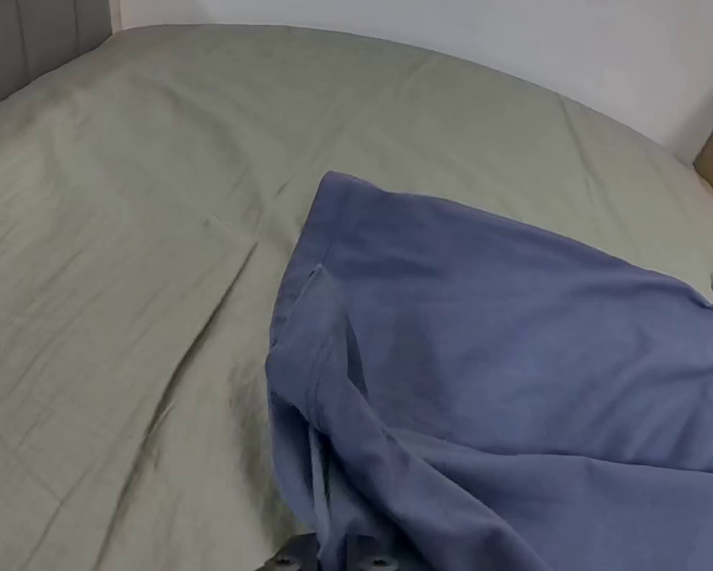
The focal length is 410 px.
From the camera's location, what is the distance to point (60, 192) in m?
0.27

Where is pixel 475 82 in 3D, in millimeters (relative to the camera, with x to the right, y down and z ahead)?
(211, -367, 659)

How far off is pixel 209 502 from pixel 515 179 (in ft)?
1.29

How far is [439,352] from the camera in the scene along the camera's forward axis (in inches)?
8.27

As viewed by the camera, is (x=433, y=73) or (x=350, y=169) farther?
(x=433, y=73)

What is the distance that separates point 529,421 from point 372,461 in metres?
0.10

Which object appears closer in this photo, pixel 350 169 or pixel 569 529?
pixel 569 529

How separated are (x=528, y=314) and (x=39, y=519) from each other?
28.6 cm

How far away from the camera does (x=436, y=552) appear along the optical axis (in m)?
0.12

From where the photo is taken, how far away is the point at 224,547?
13.1 cm

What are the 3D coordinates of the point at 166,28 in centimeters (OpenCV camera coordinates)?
(-40.4, -60.0, 74.3)

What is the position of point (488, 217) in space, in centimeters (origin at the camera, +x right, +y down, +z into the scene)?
(9.7, -5.3, 29.1)

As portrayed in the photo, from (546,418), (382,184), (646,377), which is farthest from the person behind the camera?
(382,184)

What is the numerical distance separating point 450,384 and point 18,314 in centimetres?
25.3

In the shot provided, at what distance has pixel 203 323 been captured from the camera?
20.5cm

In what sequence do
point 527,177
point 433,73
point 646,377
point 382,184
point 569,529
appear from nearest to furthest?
1. point 569,529
2. point 646,377
3. point 382,184
4. point 527,177
5. point 433,73

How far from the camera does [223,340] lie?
0.655 feet

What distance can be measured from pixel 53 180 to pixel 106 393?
0.759 feet

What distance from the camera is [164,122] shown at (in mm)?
365

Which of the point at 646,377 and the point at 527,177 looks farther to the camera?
the point at 527,177

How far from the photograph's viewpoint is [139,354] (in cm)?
18.5

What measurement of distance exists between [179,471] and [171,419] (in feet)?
0.09

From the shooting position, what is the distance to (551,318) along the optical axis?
24.4 cm
